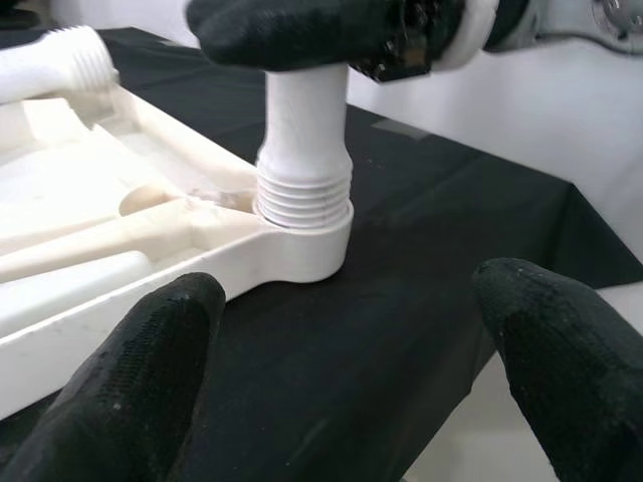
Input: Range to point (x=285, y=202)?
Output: It's 223 mm away.
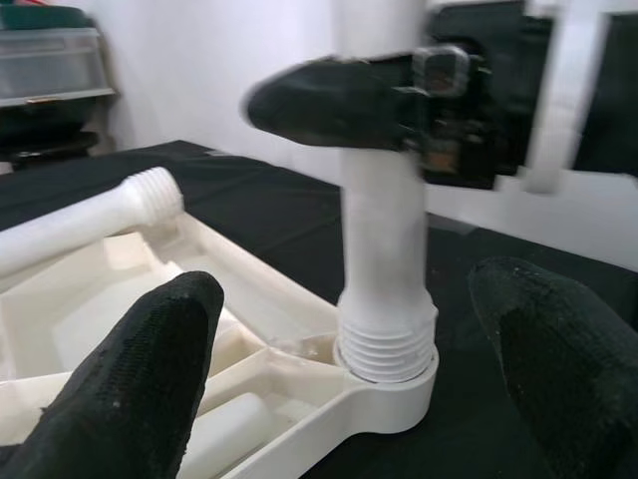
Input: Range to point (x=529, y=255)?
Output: It's 427 mm away.
